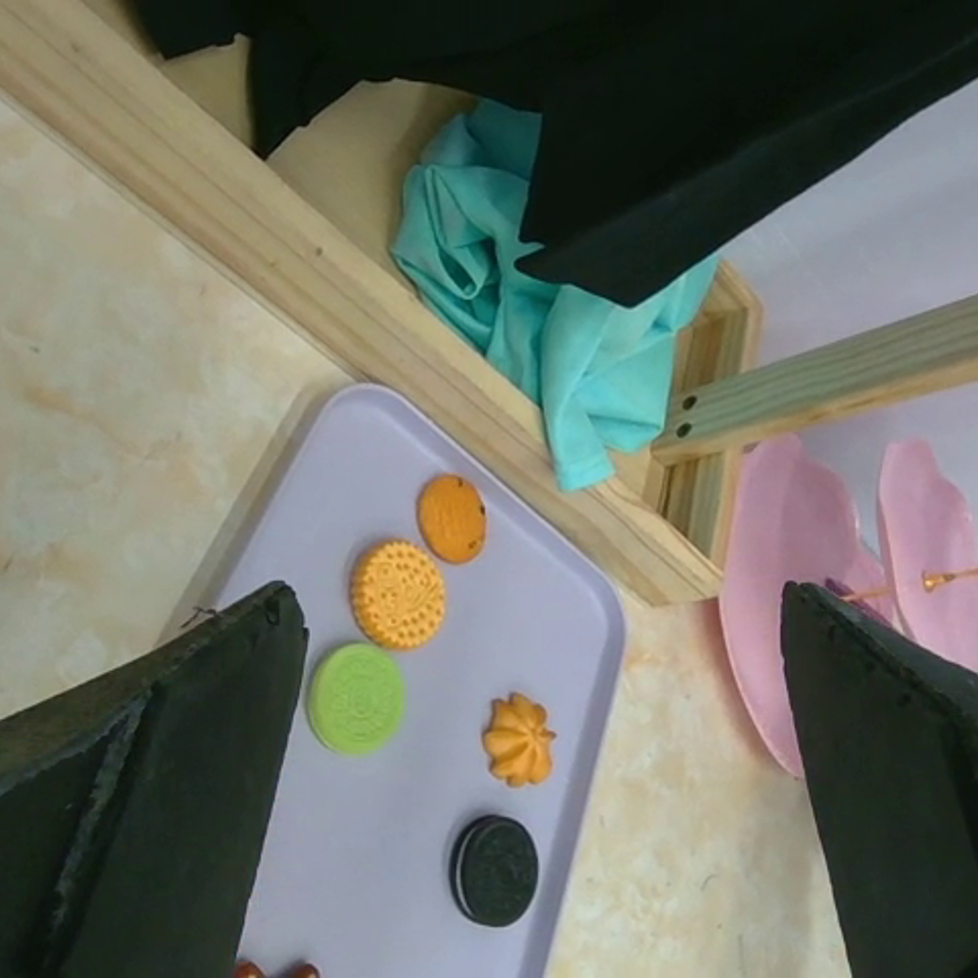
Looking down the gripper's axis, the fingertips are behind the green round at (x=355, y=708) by 8 cm.
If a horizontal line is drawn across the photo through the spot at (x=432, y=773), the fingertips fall above it.
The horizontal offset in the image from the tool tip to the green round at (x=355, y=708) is 8 cm left.
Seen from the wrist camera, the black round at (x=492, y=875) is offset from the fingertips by 2 cm left.
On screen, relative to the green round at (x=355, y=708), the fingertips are higher.
